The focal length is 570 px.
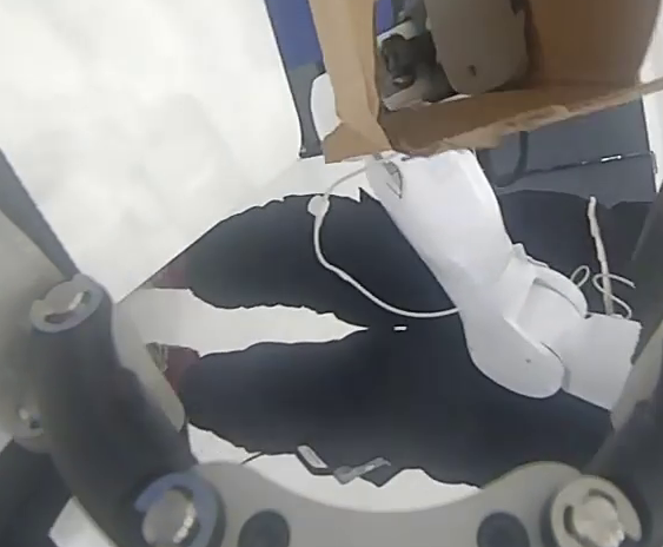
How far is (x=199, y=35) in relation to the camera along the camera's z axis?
54.4 centimetres

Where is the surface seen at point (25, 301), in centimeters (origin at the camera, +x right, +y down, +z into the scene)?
(-4.6, 0.4, 9.1)

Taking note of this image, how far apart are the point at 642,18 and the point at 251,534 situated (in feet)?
0.511

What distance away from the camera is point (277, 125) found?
0.669 m

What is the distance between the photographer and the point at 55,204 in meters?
0.394

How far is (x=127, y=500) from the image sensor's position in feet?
0.235

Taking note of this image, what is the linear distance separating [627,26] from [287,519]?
0.156 metres

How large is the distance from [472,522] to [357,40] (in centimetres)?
11.9

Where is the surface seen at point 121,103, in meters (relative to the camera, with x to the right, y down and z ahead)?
(-0.169, -0.135, 0.450)

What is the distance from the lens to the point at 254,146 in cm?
62.4

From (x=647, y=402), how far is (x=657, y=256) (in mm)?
44

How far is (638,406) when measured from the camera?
3.01 inches

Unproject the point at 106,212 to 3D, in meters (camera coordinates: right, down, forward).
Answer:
(-0.167, -0.045, 0.434)

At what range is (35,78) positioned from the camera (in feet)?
1.242

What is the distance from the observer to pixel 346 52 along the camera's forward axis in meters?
0.159

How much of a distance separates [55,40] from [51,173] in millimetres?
97

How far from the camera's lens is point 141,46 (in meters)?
0.470
